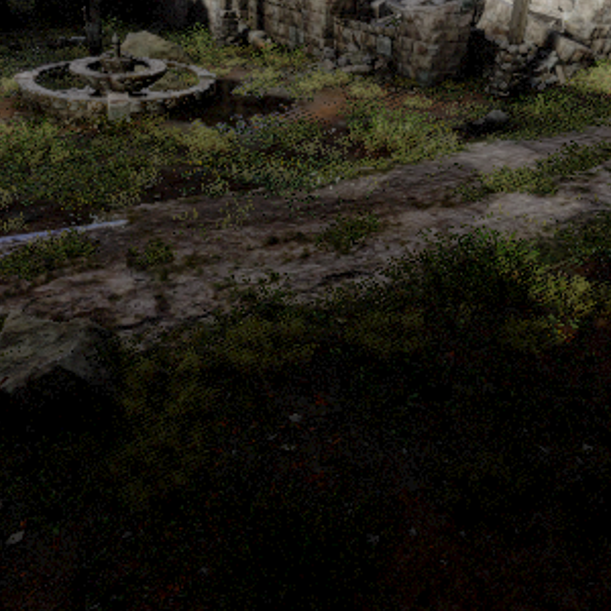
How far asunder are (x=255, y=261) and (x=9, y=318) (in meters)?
2.96

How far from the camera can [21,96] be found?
1447 cm

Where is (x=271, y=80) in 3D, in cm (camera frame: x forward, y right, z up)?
(1669, -82, 584)

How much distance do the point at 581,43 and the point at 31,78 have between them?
15374 mm

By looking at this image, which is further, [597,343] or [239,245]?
[239,245]

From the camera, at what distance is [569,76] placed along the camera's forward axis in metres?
17.7

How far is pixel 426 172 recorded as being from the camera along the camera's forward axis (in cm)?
1102

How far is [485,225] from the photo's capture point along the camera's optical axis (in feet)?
30.8

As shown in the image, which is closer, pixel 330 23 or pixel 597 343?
pixel 597 343

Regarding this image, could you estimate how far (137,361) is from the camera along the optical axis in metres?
6.79

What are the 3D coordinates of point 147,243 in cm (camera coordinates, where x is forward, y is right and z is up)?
(888, -209, 85)

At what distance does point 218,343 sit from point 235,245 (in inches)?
87.0

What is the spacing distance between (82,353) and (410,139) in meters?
7.96

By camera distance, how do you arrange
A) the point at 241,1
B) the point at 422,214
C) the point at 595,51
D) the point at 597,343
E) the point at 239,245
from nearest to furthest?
the point at 597,343 → the point at 239,245 → the point at 422,214 → the point at 595,51 → the point at 241,1

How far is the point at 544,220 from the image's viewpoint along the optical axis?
934 cm

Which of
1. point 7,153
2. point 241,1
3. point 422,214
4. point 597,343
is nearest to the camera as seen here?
point 597,343

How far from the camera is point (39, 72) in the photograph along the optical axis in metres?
14.9

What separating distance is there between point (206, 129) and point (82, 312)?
6121 mm

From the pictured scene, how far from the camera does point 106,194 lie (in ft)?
33.9

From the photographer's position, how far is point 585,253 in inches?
350

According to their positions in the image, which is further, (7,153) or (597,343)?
(7,153)

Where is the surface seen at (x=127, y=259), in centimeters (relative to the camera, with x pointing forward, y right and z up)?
(852, -226, 61)

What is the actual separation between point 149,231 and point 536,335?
532cm
